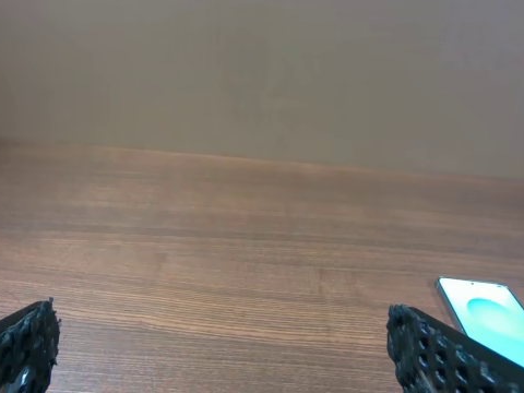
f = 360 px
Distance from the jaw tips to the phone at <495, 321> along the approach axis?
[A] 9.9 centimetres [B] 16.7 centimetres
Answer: B
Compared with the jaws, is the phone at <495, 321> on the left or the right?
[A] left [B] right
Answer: B
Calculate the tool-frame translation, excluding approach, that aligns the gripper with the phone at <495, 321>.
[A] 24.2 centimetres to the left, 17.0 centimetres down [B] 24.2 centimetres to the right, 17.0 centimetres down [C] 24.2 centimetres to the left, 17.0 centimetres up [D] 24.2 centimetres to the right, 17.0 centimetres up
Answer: B
